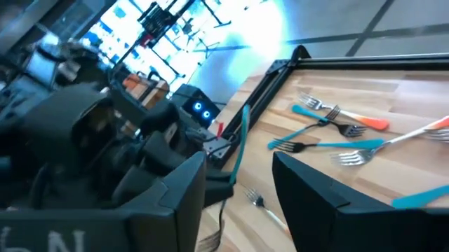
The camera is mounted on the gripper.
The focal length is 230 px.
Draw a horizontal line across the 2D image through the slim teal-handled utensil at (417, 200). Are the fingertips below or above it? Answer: above
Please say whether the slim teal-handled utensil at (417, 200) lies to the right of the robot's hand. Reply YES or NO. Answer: YES
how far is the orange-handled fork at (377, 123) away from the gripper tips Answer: ~385 mm
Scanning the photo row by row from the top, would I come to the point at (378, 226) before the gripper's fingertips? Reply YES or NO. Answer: NO
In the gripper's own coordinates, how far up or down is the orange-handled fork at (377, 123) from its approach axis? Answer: 79 mm down
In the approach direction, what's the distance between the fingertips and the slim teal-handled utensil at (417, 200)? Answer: ~149 mm
